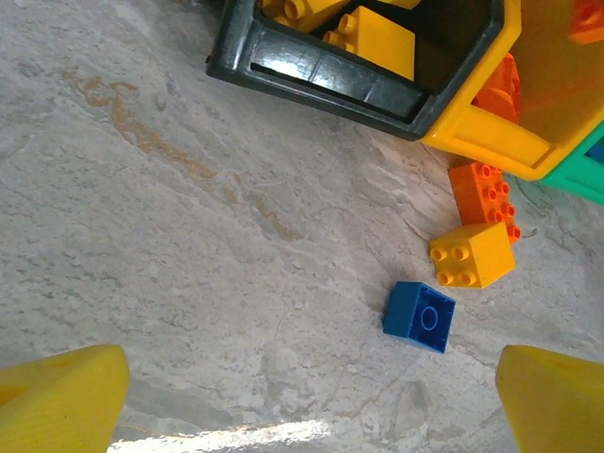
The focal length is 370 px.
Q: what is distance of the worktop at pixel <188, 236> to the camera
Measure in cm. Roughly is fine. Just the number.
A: 17
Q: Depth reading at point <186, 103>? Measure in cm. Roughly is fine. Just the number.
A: 17
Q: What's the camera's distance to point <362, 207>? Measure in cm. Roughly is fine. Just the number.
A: 22
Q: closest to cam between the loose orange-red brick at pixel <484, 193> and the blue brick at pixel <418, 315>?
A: blue brick
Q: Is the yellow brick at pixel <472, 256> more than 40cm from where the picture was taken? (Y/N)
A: N.
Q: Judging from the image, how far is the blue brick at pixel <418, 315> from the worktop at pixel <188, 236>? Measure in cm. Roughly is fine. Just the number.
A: 13
